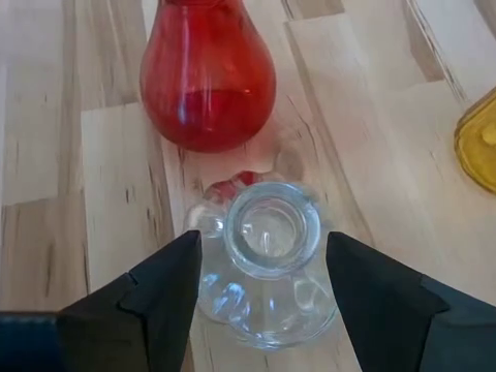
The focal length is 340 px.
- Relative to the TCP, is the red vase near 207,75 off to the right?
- No
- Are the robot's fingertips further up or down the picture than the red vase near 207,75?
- Down
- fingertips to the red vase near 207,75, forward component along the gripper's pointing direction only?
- 0.046 meters
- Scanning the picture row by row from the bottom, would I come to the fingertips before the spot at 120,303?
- No
